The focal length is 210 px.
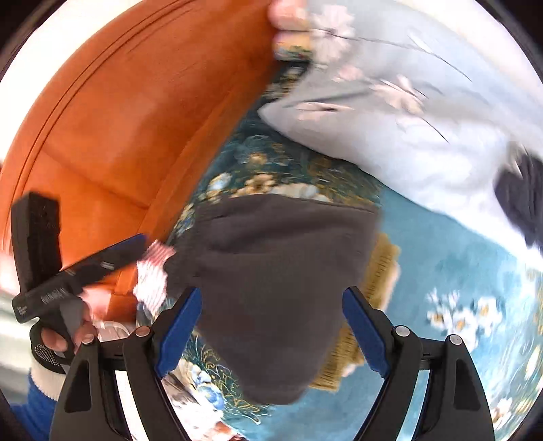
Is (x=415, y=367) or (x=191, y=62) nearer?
(x=415, y=367)

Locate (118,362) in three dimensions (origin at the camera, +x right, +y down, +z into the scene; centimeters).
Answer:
(-6.1, 5.2, 5.4)

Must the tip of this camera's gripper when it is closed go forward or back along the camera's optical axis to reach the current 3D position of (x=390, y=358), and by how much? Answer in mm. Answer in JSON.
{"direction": "back", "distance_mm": 71}

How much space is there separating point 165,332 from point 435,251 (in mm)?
421

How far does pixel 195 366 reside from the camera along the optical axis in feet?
1.20

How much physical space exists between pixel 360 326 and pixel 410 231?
1.090 feet

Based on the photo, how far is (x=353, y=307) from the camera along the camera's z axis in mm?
98

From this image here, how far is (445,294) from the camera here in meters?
0.27

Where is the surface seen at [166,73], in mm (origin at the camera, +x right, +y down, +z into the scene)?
(-267, -406, 363)

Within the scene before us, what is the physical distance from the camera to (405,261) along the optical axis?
319mm

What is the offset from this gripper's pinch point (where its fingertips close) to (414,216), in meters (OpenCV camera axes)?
(0.277, -0.069, 0.205)

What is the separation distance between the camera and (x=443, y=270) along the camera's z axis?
284mm

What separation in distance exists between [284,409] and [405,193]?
464mm

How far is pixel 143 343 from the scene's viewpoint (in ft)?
0.20

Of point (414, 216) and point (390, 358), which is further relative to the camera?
point (414, 216)

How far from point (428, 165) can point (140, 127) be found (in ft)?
2.06

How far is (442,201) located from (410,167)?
0.09 m

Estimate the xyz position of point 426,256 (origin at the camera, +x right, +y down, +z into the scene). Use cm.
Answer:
(28.6, 4.4, 30.5)

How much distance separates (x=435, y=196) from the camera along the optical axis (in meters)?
0.30

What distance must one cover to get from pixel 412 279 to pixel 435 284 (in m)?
0.05

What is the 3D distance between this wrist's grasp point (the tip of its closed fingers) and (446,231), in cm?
38.7

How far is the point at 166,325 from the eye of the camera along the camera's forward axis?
7.4 centimetres

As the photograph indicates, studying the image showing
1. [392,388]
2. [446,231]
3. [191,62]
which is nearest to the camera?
[392,388]

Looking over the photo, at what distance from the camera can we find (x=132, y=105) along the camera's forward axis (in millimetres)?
345

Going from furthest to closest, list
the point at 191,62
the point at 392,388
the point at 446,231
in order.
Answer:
the point at 191,62 → the point at 446,231 → the point at 392,388

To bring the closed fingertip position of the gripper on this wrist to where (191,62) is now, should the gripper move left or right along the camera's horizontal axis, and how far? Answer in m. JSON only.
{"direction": "left", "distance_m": 0.216}
